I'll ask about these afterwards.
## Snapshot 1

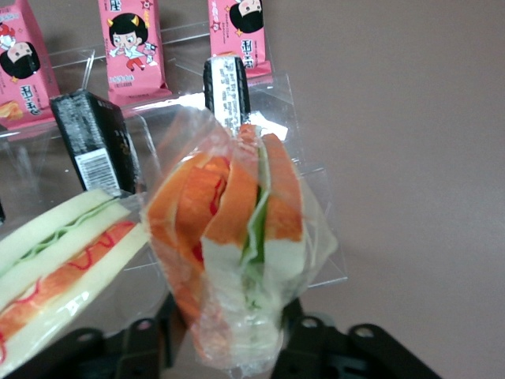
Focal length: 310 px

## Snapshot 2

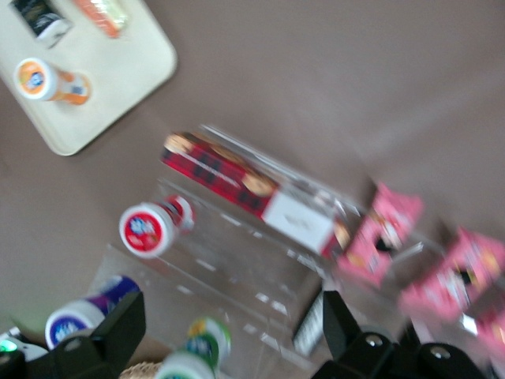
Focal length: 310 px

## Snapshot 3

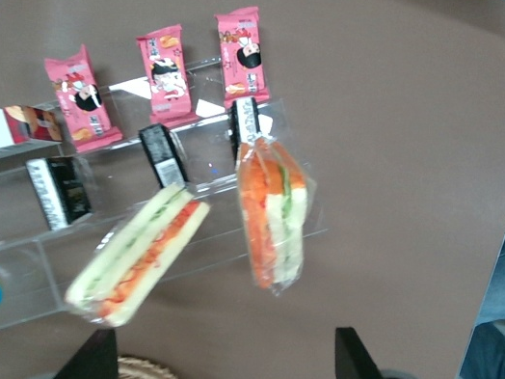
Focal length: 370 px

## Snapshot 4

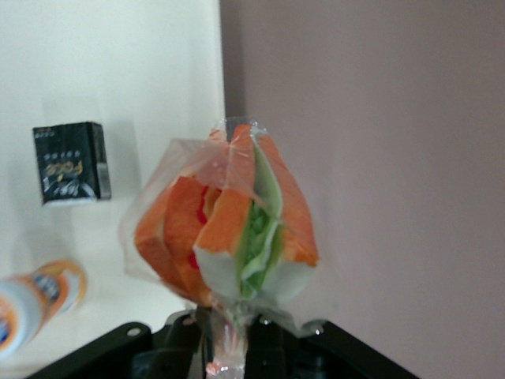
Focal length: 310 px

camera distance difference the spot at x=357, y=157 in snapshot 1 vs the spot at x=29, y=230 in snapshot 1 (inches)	7
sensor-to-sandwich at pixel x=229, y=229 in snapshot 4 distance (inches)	4
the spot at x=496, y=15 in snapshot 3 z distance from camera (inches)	22
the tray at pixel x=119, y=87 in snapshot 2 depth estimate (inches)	19
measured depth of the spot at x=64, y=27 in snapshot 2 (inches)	19
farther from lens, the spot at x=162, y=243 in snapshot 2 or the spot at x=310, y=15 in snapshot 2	spot at x=310, y=15 in snapshot 2
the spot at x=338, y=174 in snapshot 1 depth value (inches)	13
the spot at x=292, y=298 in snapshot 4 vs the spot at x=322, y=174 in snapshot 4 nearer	spot at x=292, y=298 in snapshot 4
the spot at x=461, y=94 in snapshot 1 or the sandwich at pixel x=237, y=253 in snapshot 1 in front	sandwich at pixel x=237, y=253 in snapshot 1
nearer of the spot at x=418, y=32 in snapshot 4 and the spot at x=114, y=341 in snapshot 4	spot at x=114, y=341 in snapshot 4
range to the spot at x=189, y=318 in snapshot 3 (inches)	21
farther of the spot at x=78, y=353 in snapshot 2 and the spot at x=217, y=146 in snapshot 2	spot at x=217, y=146 in snapshot 2
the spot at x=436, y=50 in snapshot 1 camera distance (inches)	13
